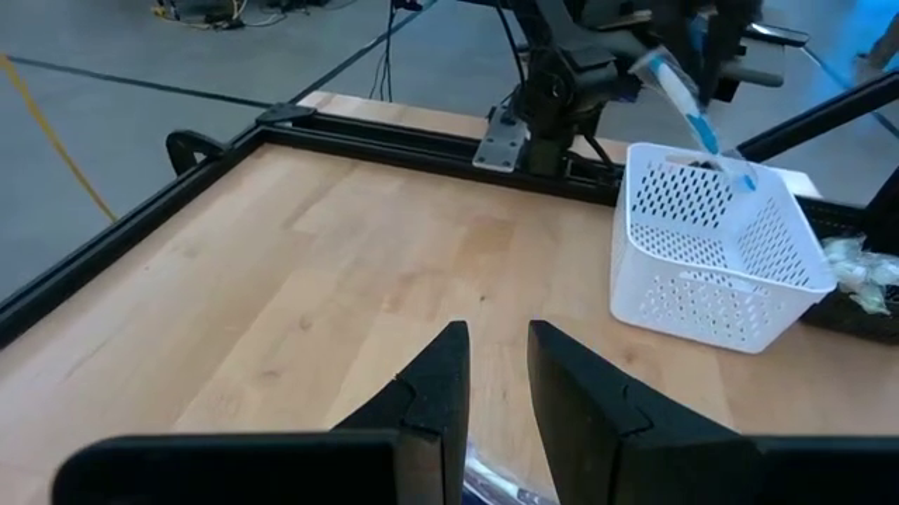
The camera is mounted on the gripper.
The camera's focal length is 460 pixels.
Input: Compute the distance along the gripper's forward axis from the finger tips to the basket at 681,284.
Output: 215 mm
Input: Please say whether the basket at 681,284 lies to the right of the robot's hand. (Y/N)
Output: Y
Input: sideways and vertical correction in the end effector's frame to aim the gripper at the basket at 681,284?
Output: right: 160 mm, then down: 79 mm
